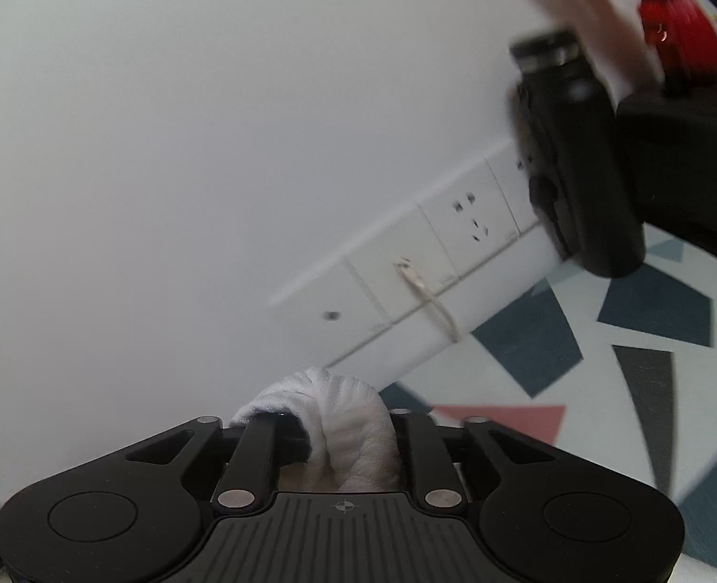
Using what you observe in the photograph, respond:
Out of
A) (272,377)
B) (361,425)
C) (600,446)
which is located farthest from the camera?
(272,377)

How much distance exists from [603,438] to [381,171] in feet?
0.974

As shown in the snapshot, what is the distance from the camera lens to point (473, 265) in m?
0.348

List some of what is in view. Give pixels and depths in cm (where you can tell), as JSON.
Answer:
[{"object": "black cylindrical flask", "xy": [579, 171], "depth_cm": 25.3}, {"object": "red vase", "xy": [688, 30]}, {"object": "pale cord", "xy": [432, 304]}]

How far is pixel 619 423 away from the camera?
0.216 meters

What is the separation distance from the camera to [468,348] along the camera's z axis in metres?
0.386

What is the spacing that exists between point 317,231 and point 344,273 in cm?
4.6

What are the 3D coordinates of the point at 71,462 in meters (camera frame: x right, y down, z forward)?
(-0.414, 0.241, 0.336)

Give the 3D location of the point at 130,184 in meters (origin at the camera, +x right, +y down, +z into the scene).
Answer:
(-0.199, -0.097, 0.253)

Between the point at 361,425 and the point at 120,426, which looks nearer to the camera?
the point at 361,425

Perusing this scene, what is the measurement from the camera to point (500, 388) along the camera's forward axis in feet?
1.050

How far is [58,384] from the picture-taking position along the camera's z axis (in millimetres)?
293

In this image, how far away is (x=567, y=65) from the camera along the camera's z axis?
0.662ft

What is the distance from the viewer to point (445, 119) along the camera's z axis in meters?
0.293

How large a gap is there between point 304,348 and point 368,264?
0.347 feet

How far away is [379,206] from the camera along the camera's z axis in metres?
0.312

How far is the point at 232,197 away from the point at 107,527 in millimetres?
281
